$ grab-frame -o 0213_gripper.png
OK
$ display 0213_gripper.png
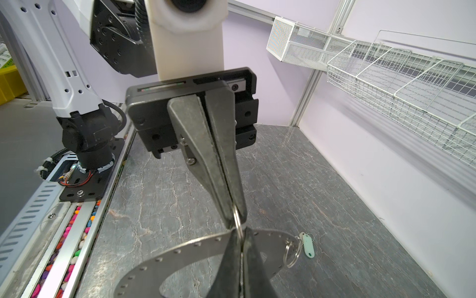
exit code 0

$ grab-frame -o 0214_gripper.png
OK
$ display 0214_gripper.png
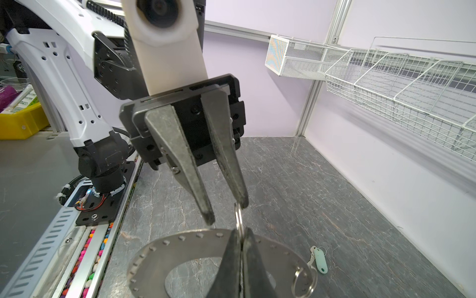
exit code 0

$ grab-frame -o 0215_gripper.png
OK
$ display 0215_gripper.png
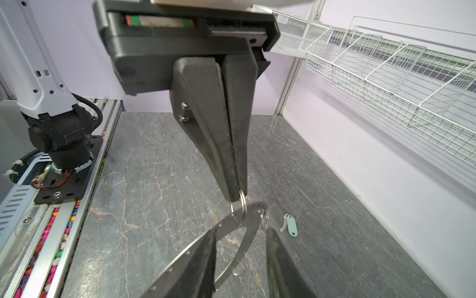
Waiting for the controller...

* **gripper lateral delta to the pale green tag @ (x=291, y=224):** Right 12.6 cm.
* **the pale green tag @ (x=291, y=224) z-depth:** 41.0 cm.
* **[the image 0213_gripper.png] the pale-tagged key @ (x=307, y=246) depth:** 38.1 cm.
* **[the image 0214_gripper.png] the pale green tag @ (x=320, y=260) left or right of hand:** Right.
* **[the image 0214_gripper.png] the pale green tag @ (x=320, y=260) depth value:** 36.7 cm.
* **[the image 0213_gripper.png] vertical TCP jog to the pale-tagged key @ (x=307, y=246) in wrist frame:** Down 27.6 cm.
